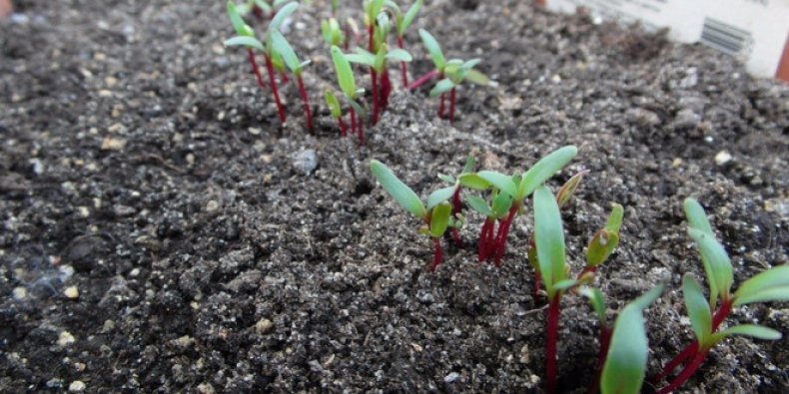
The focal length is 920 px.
Input: Depth to the red stem @ (694, 344), please. Use cm.
Output: Roughly 21.8 centimetres
Input: Based on this photo, what's the distance between the young sprout @ (521, 190) and the green leaf @ (549, 239)? Use cm.
Output: Roughly 2.1 centimetres
Input: What's the depth of the young sprout @ (521, 190) in this frame? Use cm.
Output: Roughly 22.7 centimetres
